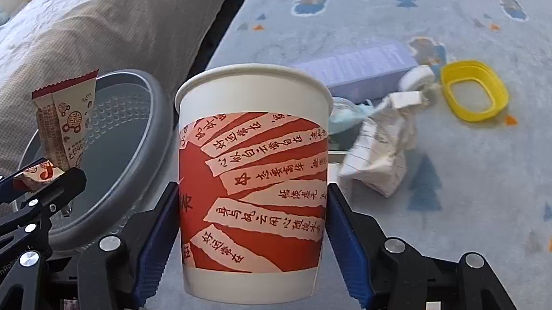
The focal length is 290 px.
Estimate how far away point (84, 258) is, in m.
0.06
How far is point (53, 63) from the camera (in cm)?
52.4
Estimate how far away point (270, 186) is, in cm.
8.9
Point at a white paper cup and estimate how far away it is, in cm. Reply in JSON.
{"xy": [253, 124], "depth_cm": 9.4}
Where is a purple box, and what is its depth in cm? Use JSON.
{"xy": [369, 73], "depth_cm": 25.1}
